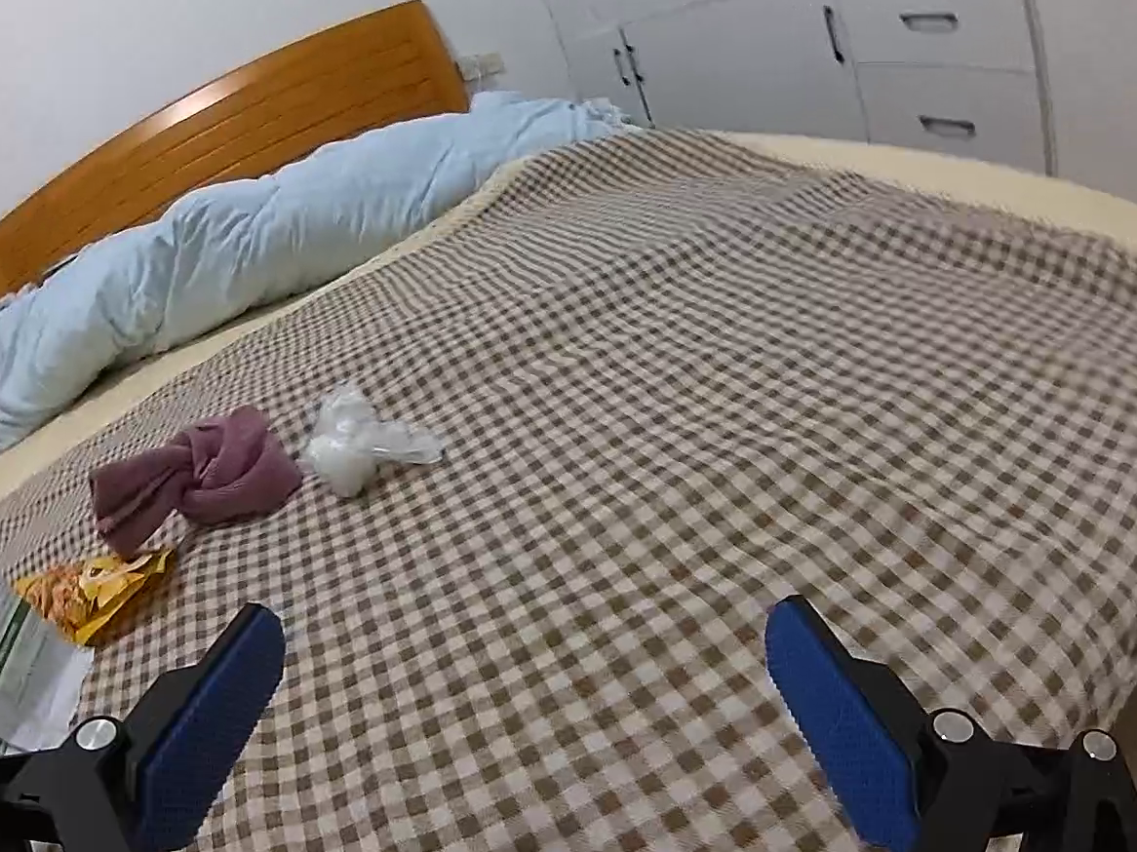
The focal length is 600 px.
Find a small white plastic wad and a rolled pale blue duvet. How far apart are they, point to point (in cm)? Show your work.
Small white plastic wad: at (361, 446), depth ≈ 32.2 cm
Rolled pale blue duvet: at (258, 247), depth ≈ 79.1 cm
Offset across the image ≈ 41.2 cm
Depth offset = 79.1 - 32.2 = 46.9 cm
Straight-line distance = √(offset across the image² + depth offset²) = √(41.2² + 46.9²) = 62.4 cm
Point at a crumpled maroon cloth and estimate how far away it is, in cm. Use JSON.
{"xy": [200, 476], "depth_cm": 33.0}
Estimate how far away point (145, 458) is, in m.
0.308
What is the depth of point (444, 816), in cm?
15.0
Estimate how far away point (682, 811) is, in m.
0.133
